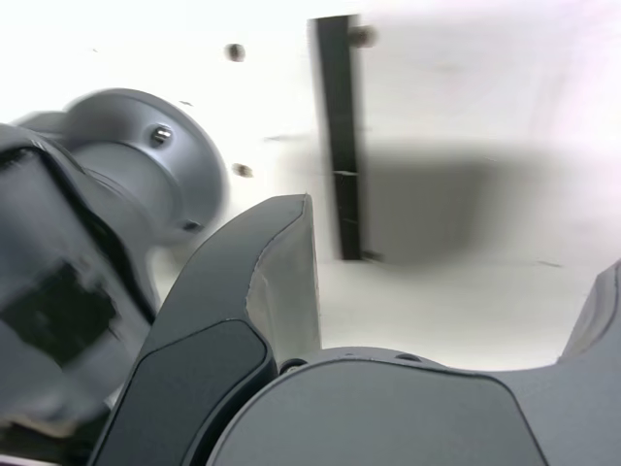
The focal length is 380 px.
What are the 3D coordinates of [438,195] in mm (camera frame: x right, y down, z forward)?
(77, -22, 222)

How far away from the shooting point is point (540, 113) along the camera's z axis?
0.186 metres

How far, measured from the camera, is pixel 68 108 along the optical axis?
22.0cm

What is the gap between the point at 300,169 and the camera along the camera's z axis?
0.734 feet

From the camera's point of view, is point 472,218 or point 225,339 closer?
point 225,339

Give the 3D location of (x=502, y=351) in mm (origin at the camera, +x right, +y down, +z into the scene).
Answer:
(153, 93, 296)

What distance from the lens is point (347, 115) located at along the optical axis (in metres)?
0.200

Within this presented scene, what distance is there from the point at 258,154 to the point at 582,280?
22.2 cm

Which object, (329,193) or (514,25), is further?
(329,193)

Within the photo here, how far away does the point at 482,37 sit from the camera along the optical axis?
17.0cm

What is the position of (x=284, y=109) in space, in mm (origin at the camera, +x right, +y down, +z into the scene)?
(-12, -67, 203)

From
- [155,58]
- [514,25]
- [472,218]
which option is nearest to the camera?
[514,25]

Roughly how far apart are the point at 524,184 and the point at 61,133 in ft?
0.872

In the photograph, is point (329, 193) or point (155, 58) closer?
point (155, 58)

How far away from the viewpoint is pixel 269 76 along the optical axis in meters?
0.194

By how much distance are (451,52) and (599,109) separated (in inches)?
3.05

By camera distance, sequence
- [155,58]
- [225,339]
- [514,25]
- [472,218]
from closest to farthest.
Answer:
[225,339] < [514,25] < [155,58] < [472,218]

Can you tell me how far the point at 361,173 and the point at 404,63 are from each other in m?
0.062

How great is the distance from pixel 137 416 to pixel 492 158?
204mm

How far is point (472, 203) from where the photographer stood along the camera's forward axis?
0.221 metres

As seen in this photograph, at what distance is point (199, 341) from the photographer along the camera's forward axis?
0.072 meters

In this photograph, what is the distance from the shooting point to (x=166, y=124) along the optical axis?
206 mm

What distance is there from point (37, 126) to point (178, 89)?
3.70 inches
